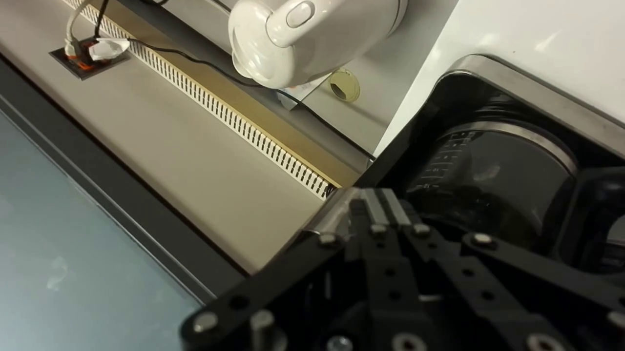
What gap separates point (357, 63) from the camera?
642mm

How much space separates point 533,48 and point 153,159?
0.662m

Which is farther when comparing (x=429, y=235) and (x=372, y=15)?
(x=372, y=15)

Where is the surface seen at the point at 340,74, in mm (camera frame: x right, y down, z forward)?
(51, -194, 680)

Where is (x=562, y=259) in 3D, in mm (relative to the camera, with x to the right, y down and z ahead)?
(181, 60, 261)

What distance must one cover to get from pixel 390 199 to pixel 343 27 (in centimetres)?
31.6

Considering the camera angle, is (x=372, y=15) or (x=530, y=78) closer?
(x=530, y=78)

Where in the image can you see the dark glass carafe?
[489, 171]

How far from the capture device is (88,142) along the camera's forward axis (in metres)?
0.732

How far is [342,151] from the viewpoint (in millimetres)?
732

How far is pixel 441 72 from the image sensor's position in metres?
0.398

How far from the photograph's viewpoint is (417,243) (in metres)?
0.122

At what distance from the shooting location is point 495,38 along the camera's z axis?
345mm

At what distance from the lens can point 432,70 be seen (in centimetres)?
40.5

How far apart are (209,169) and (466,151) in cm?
53.7

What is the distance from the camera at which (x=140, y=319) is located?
2.120 feet

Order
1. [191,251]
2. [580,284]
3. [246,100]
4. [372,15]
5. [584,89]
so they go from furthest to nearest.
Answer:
[246,100]
[191,251]
[372,15]
[584,89]
[580,284]

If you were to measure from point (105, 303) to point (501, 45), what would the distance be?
73.4 centimetres
